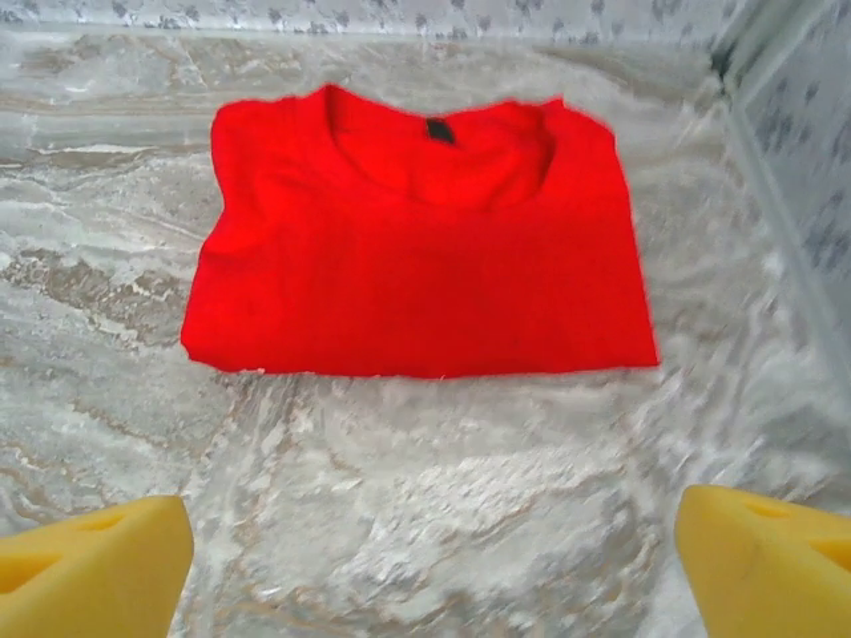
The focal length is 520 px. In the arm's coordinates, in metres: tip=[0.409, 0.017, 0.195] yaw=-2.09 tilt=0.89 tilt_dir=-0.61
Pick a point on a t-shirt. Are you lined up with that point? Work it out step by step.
T-shirt: at (426, 253)
Going straight down, the gripper lands at: (395, 549)
Gap right in the image ~ 0.013 m
Gap up in the image ~ 0.140 m
Image right, in the arm's axes = (cos(yaw), sin(yaw)) = (cos(-2.09), sin(-2.09)) = (-0.496, -0.868)
Image up, in the arm's axes = (-sin(yaw), cos(yaw)) = (0.868, -0.496)
Move = gap right * image right + gap up * image up = 0.013 * (-0.496, -0.868) + 0.140 * (0.868, -0.496) = (0.115, -0.081) m
New position = tip + move = (0.409, 0.017) + (0.115, -0.081) = (0.524, -0.064) m
Length of the move = sqrt(0.115**2 + (-0.081)**2) = 0.141 m
Lined up (within 0.02 m)? 0.141 >= 0.02, so no
